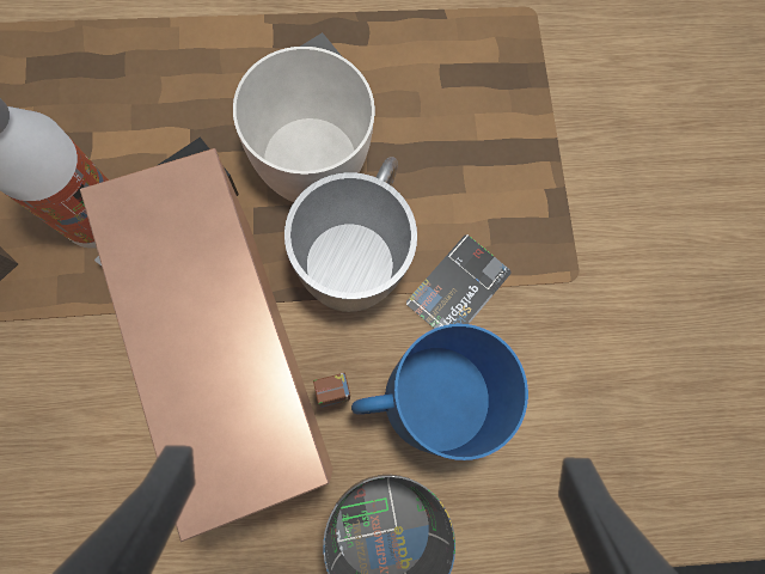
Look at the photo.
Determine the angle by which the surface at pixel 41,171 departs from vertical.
24 degrees.
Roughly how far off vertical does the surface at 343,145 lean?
89 degrees.
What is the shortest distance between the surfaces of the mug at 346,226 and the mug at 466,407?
0.04 m.
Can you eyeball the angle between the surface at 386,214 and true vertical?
5 degrees.
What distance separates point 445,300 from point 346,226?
0.11 m.
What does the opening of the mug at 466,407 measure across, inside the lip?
0.09 m.
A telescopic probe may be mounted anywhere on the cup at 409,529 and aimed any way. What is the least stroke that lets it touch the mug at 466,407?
0.02 m.
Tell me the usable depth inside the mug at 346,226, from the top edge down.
0.08 m.
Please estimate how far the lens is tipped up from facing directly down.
14 degrees.
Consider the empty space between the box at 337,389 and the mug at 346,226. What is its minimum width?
0.05 m.
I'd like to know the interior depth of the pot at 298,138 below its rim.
0.09 m.
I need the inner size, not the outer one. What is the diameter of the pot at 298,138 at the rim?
0.10 m.
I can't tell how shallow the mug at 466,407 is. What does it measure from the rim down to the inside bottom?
0.10 m.
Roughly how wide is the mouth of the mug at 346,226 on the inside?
0.09 m.
